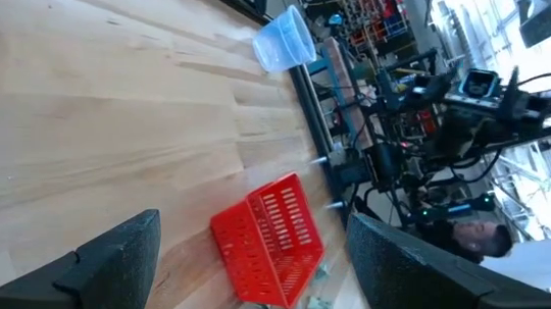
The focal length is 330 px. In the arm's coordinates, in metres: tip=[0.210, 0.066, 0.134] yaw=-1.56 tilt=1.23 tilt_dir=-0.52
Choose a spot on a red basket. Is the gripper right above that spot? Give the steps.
Red basket: pixel (254, 241)
Going straight down, the gripper lands at: (24, 294)
Gap right in the image: about 0.161 m
Gap up in the image: about 0.075 m
Image right, in the arm's axes = (cos(yaw), sin(yaw)) = (cos(-1.56), sin(-1.56)) = (0.011, -1.000)
Image up, in the arm's axes = (-sin(yaw), cos(yaw)) = (1.000, 0.011)
Move = gap right * image right + gap up * image up = 0.161 * (0.011, -1.000) + 0.075 * (1.000, 0.011) = (0.077, -0.160) m
Target = tip + move = (0.210, 0.066) + (0.077, -0.160) = (0.287, -0.094) m
Length of the move = sqrt(0.077^2 + (-0.160)^2) = 0.178 m
Lined up (within 0.02 m)? 0.178 >= 0.02, so no
